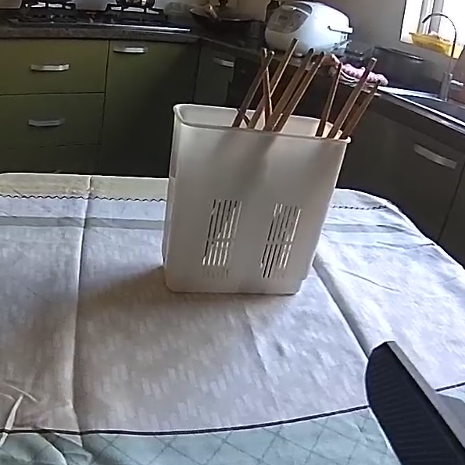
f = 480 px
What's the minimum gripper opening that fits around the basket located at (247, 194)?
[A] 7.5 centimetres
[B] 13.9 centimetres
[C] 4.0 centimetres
B
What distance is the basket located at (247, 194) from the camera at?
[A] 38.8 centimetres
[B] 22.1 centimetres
A
